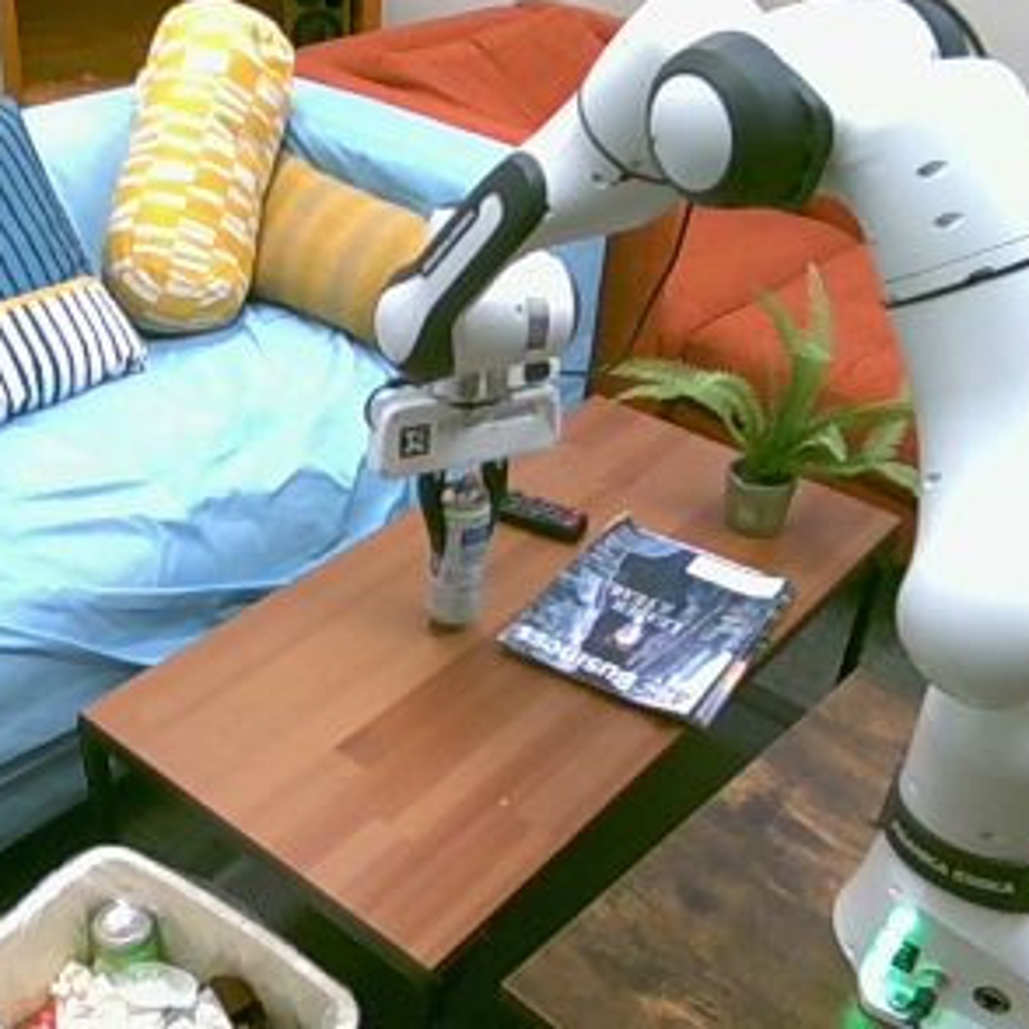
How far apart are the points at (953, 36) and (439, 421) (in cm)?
59.0
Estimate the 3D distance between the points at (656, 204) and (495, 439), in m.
0.391
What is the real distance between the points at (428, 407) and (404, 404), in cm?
2.5
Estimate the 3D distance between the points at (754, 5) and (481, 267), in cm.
26.8
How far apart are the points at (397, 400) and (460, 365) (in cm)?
14.8
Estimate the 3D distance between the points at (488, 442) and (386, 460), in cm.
10.8
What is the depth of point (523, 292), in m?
1.165
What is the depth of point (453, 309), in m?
1.099
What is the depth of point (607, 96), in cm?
94.9
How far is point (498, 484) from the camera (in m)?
1.383
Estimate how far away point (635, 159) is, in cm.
95.6
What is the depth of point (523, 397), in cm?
133.4
